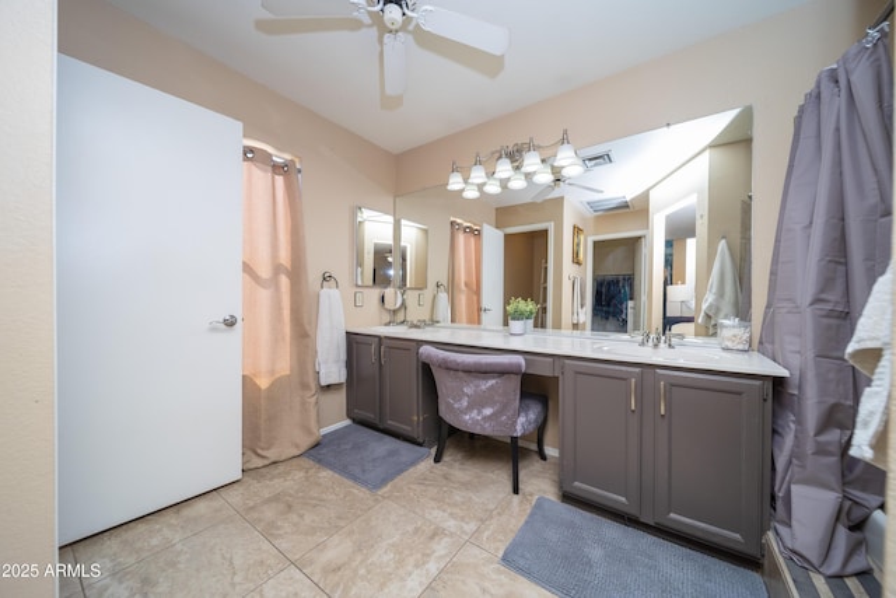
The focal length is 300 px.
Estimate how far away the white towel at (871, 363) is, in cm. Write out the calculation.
Opposite edges: (880, 275), (876, 465)
True span ≈ 33.2 cm
Span in pixels = sqrt((880 - 876)^2 + (465 - 275)^2) = 190 px
Depth = focal length * true span / span in pixels = 300 * 33.2 / 190 = 52.4 cm
